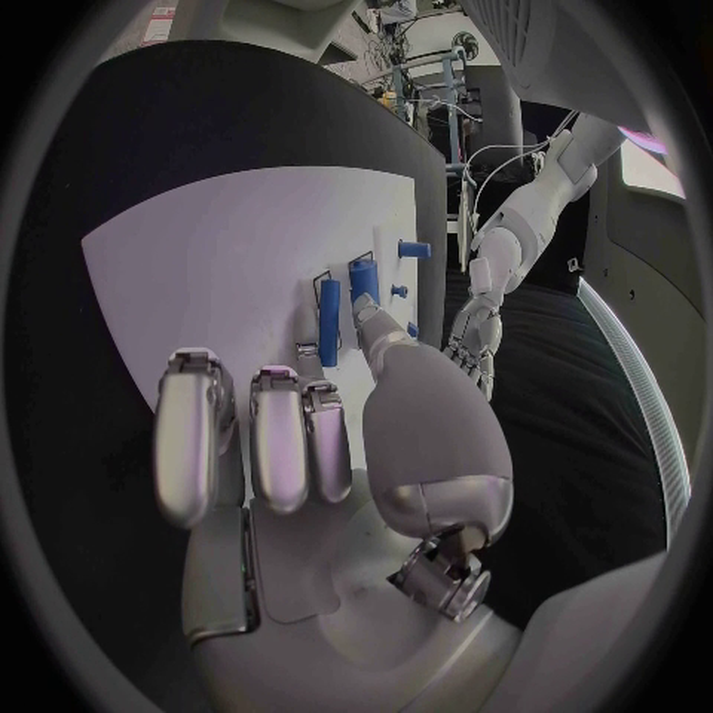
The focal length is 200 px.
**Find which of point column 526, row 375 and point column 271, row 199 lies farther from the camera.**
Point column 526, row 375

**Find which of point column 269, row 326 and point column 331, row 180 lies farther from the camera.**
Point column 331, row 180

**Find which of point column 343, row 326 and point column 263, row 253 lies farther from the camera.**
Point column 343, row 326

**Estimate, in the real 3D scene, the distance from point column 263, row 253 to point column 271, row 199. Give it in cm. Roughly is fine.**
Approx. 3cm

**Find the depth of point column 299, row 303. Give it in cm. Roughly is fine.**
Approx. 14cm

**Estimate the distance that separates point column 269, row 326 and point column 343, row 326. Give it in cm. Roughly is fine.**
Approx. 7cm

